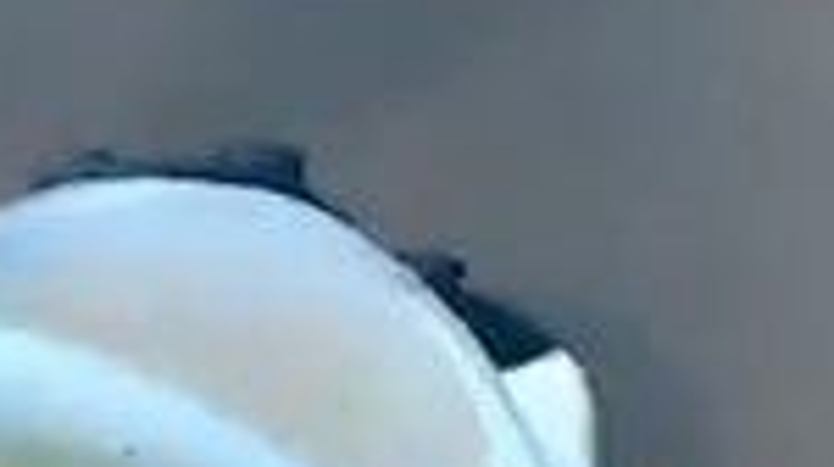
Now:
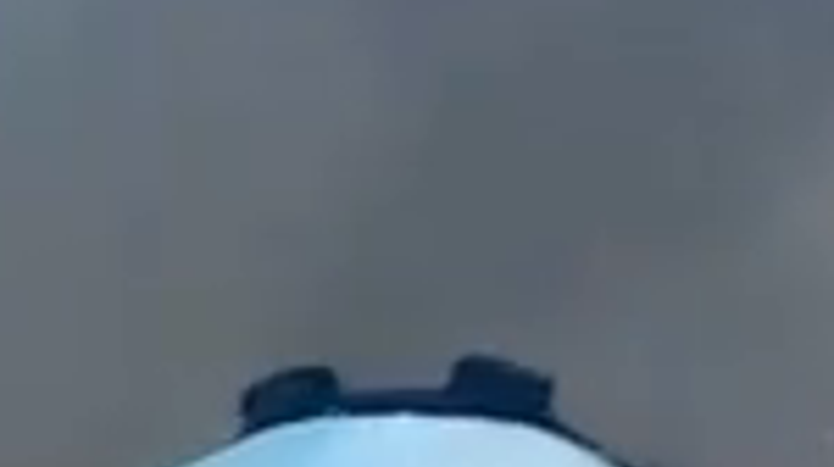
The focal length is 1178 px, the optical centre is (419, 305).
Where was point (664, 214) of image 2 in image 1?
[506, 21]
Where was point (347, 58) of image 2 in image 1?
out of view
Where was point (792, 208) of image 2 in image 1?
[632, 14]
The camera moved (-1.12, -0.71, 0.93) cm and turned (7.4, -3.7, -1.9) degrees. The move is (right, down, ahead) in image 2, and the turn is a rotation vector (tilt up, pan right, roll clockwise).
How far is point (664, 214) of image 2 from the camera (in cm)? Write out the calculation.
Match in image 1: (506, 21)
Lens distortion: small
With the camera's turn undone = (506, 21) rotated by (-7.4, 3.7, 1.9) degrees = (587, 181)
Disparity in x = 587 − 664 = -77 px
Pixels from centre = 587 − 419 = 168 px
Depth = (focal length × move right − pixels from centre × move ahead) / disparity = (1178 × (-1.12) − 168 × 0.93) / (-77) = (-1319.36 − 156.24) / (-77) = -1475.6 / (-77) = 19.2 cm
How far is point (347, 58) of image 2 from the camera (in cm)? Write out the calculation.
Match in image 1: out of view, so can't triangulate
Depth by eye ≈ 20.1 cm
